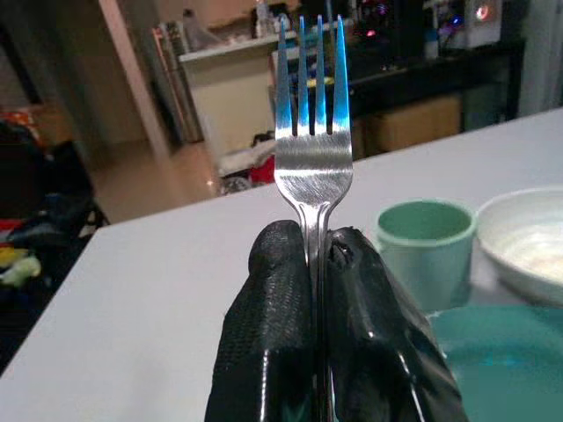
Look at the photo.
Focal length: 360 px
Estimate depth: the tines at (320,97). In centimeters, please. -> 12.5 cm
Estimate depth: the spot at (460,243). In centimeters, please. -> 28.0 cm
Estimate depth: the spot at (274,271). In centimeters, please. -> 7.2 cm
